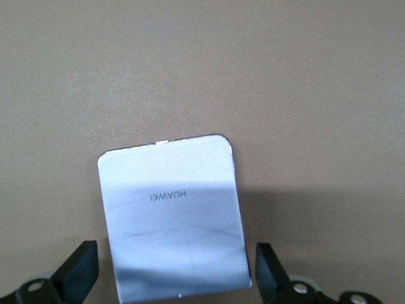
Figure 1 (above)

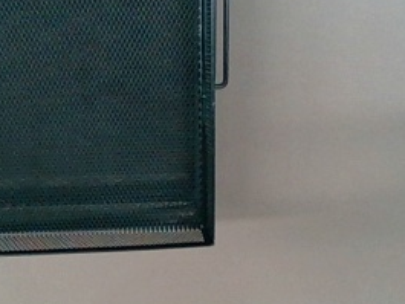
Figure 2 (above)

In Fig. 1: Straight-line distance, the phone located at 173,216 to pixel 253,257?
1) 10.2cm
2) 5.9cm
2
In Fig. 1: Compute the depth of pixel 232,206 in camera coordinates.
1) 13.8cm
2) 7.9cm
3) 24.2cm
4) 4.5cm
1
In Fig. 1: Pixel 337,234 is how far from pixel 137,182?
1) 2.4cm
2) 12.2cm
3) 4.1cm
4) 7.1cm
2
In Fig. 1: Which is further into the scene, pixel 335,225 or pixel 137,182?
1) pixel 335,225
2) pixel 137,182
1
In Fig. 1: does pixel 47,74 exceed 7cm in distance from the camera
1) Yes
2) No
1
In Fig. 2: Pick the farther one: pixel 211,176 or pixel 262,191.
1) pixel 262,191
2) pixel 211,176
1
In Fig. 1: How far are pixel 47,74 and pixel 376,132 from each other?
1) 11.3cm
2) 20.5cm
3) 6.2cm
2
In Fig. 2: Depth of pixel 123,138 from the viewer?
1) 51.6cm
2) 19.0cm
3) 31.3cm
1
